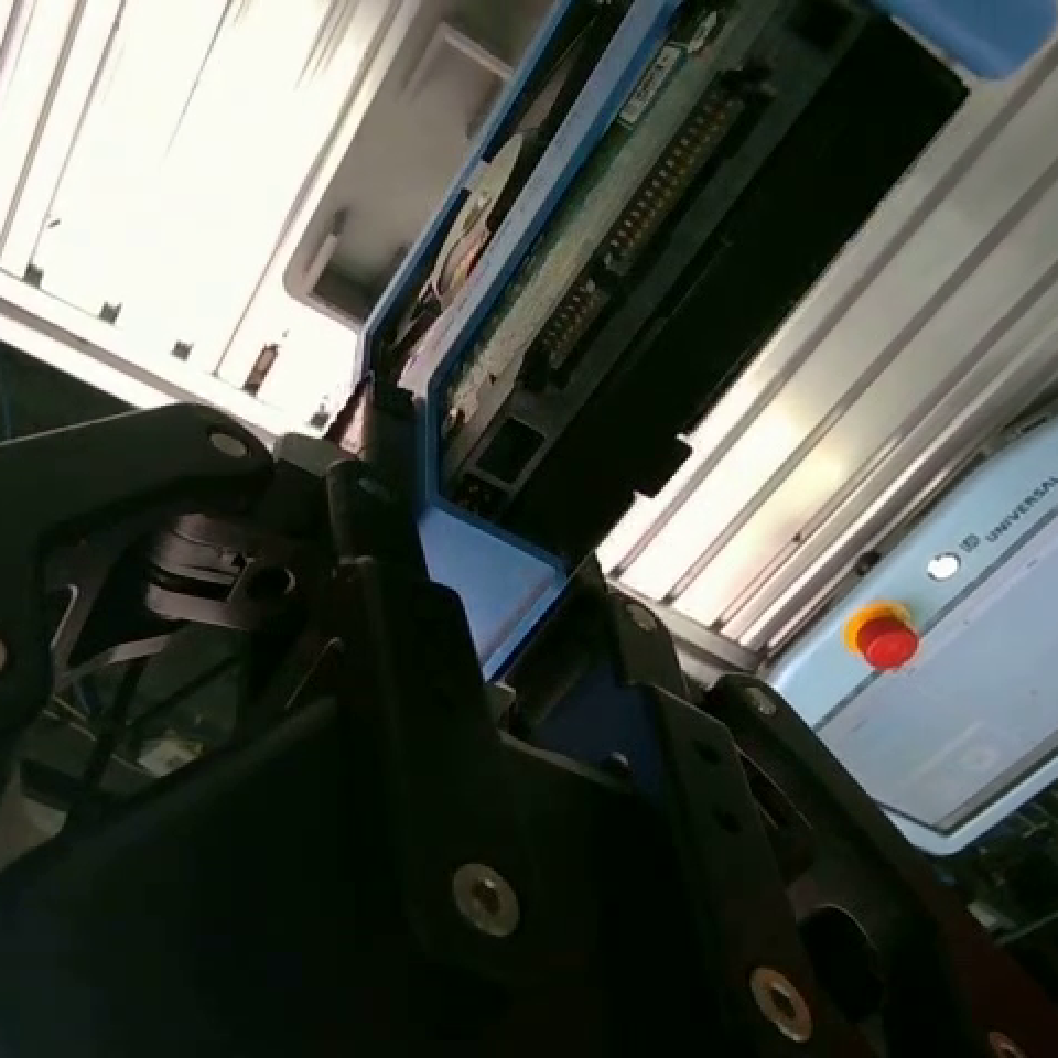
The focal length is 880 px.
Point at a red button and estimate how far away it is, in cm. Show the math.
Location: (889, 644)
Edge pixels: (866, 621), (906, 662)
Apparent size = √((906 − 866)² + (662 − 621)²) = 57 px
Physical size ≈ 3.1 cm
Distance = focal length × physical size / apparent size = 880 × 3.1 / 57 = 47.9 cm
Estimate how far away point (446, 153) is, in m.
0.393
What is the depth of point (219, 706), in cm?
164.6
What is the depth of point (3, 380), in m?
1.324
